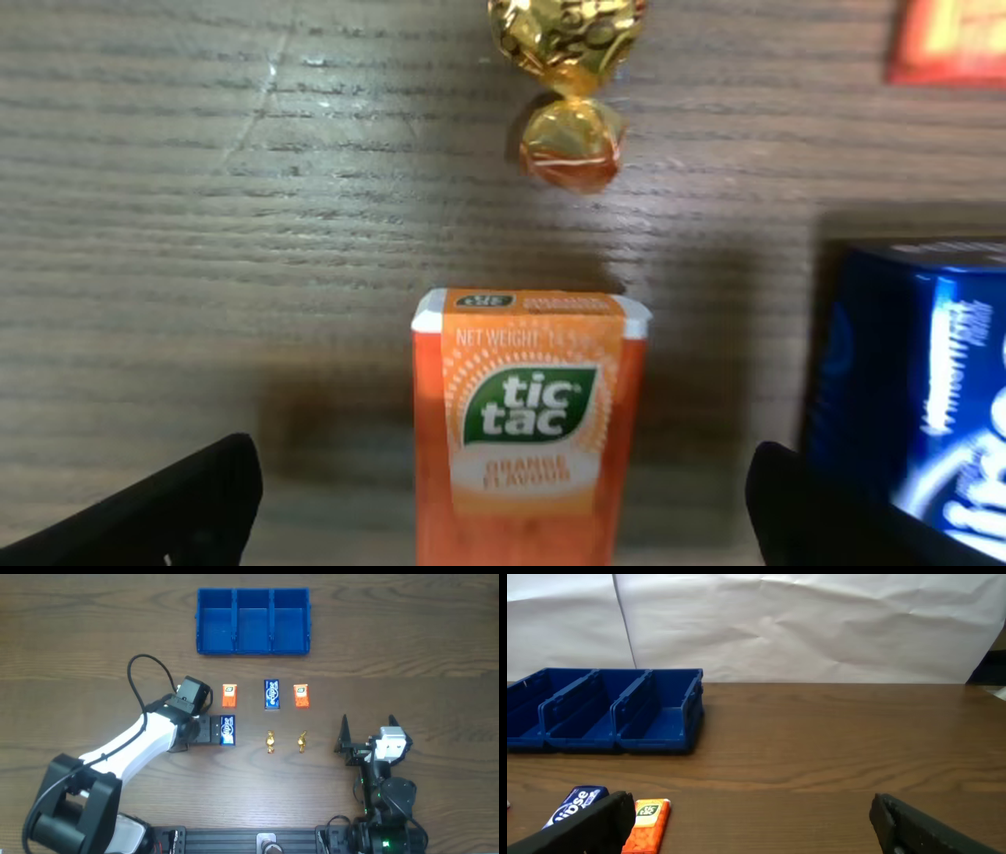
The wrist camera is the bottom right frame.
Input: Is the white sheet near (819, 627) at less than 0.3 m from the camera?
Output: No
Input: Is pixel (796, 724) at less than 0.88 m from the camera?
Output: Yes
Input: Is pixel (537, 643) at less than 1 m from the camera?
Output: Yes
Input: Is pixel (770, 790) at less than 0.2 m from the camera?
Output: No
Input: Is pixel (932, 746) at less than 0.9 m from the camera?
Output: Yes
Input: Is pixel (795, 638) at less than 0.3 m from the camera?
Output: No
